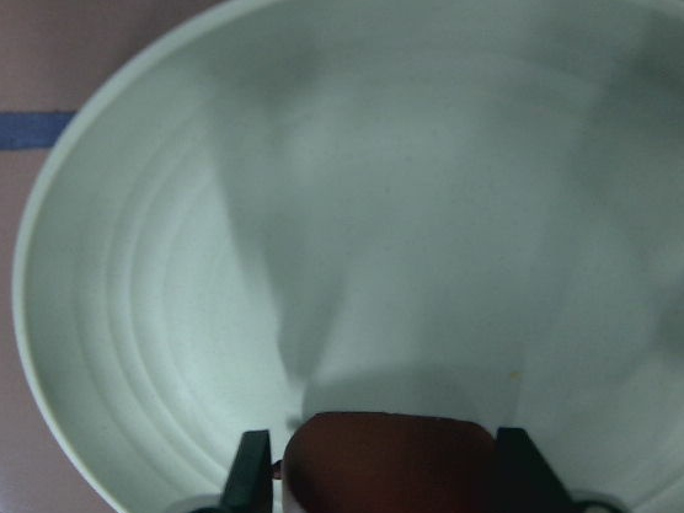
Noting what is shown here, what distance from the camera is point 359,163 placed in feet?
0.441

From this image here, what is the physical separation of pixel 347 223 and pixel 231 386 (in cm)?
6.8

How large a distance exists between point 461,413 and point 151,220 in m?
0.105

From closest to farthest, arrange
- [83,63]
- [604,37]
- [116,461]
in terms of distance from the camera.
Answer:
[604,37]
[83,63]
[116,461]

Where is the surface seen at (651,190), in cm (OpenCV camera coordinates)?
(7.1, -1.5, 13.1)

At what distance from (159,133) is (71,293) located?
2.04 inches

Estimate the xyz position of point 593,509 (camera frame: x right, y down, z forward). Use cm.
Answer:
(4.8, 4.8, 10.9)

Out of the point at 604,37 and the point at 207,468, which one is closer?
the point at 604,37

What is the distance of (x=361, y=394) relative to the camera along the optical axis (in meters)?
0.172

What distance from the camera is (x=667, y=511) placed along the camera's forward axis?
16.8 centimetres

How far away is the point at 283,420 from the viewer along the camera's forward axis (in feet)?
0.591

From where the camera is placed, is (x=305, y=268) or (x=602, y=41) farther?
(x=305, y=268)

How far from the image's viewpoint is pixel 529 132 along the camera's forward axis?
12.7 centimetres

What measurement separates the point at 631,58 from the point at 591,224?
0.130 ft

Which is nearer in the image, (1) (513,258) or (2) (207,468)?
(1) (513,258)

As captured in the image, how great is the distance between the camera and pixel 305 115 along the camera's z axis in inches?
5.08

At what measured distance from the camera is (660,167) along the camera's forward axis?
0.128m

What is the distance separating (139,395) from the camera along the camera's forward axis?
0.172m

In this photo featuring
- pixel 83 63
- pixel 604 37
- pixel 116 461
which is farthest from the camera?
pixel 116 461

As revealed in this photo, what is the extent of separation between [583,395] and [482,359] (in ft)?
0.102

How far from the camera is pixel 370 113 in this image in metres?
0.128

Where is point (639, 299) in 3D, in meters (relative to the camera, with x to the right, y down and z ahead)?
(0.075, 0.011, 0.146)

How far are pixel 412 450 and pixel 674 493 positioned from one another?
0.079 m
